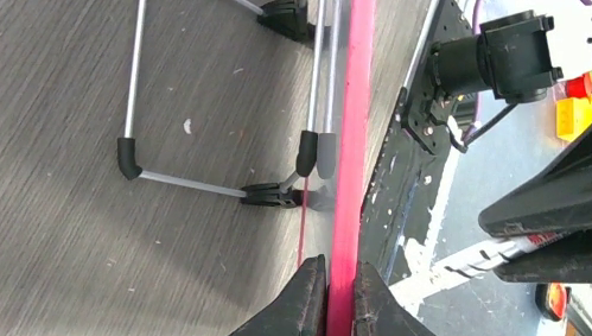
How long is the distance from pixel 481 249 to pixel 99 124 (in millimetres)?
247

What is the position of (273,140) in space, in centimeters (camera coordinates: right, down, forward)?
(-1.7, -2.2, 42.2)

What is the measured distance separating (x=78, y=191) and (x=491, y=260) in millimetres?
244

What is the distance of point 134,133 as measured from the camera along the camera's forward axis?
342 millimetres

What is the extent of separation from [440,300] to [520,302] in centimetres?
22.6

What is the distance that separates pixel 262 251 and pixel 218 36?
6.51 inches

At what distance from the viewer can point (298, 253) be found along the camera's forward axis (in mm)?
427

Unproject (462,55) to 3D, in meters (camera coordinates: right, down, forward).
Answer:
(0.181, -0.122, 0.551)

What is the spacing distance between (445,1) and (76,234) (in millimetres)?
492

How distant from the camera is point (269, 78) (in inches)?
16.73

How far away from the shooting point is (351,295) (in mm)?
122

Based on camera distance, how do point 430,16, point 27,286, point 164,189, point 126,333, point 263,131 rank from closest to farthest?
1. point 27,286
2. point 126,333
3. point 164,189
4. point 263,131
5. point 430,16

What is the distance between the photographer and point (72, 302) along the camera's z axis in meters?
0.306

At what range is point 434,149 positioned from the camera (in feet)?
1.892

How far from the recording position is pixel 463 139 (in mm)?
626

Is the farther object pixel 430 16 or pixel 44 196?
pixel 430 16

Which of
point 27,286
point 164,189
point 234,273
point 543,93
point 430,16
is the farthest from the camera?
point 430,16

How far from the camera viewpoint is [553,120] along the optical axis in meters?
0.872

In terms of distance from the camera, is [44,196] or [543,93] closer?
[44,196]

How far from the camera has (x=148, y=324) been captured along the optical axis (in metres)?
0.335

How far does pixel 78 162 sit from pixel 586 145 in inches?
10.69

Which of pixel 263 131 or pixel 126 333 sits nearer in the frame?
pixel 126 333

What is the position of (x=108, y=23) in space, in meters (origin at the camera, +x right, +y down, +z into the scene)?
(-0.115, -0.089, 0.337)
